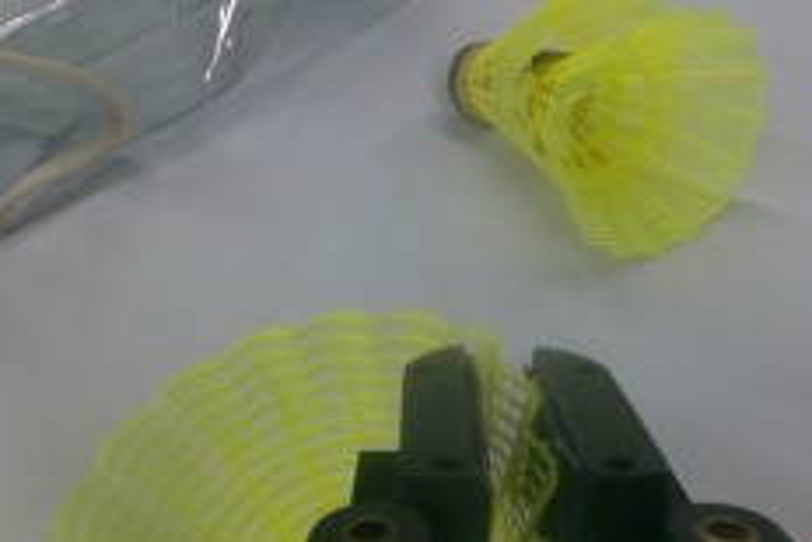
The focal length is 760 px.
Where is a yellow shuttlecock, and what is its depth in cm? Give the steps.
Location: (617, 85)
Edges: (543, 7), (728, 198)
Apparent size = √((728 − 543)² + (198 − 7)²) = 266 px
Actual size ≈ 7.8 cm
Distance = focal length × actual size ÷ apparent size = 760 × 7.8 ÷ 266 = 22.3 cm
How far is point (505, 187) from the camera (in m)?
0.25
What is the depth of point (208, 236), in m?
0.26
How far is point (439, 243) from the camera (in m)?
0.24
